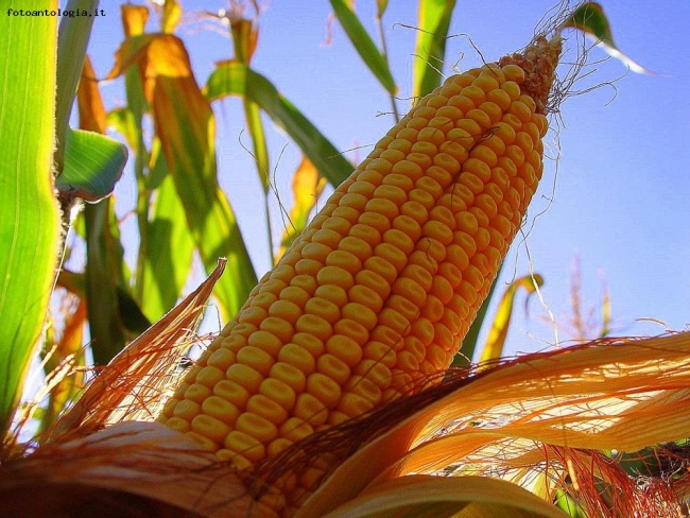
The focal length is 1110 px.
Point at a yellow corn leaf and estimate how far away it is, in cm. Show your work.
Position in the image: (191, 157)
Endpoints: (149, 34), (240, 304)
Span in pixels = sqrt((240 - 149)^2 + (304 - 34)^2) = 285 px
True span ≈ 35.3 cm
Depth = focal length * true span / span in pixels = 1110 * 35.3 / 285 = 137.5 cm
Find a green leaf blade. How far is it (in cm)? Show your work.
Position in the image: (279, 116)
Endpoints: (218, 66), (349, 174)
Span in pixels = sqrt((349 - 218)^2 + (174 - 66)^2) = 170 px
True span ≈ 21.8 cm
Depth = focal length * true span / span in pixels = 1110 * 21.8 / 170 = 142.3 cm
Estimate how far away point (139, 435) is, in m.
0.79
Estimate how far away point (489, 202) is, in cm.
93.5
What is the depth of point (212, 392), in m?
0.87
